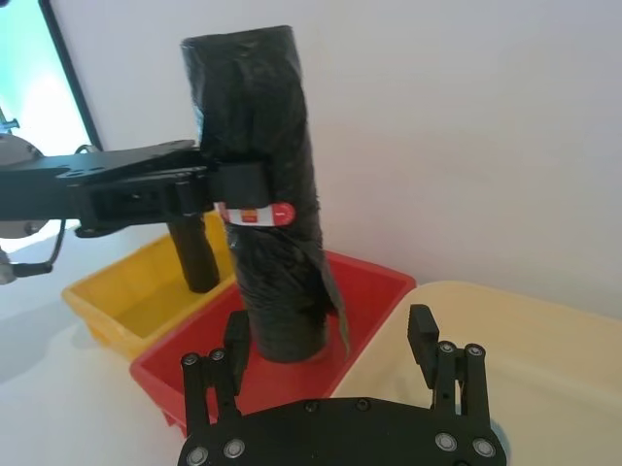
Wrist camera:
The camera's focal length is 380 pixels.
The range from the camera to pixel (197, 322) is 380 millimetres.
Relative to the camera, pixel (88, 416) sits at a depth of 381 millimetres.
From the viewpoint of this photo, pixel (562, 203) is 323 millimetres away.
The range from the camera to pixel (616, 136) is 284 millimetres.
